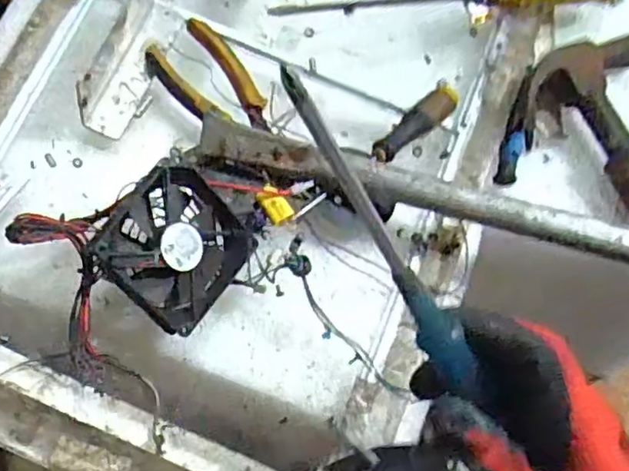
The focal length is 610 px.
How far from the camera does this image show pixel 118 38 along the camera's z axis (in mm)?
510

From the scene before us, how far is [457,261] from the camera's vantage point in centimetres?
51.8

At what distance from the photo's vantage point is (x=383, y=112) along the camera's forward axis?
0.562 m

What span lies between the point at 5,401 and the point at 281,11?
40.6 centimetres

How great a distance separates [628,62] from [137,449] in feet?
1.704

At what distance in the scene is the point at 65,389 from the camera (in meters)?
0.396

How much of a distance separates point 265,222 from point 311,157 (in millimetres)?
58

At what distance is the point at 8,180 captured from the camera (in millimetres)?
442

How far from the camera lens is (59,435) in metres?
0.384

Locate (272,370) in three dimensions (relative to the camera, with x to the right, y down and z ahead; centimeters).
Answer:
(-3.2, 10.1, 44.6)

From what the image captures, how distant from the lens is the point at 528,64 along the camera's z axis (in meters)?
0.597

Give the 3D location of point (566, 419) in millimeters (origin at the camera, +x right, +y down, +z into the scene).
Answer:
(112, 88, 306)

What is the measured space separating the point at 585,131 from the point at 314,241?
251mm

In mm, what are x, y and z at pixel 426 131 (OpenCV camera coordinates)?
(81, -77, 548)

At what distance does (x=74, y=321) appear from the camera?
0.406 metres

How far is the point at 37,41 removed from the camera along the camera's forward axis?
505 mm

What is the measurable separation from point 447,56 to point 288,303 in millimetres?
267
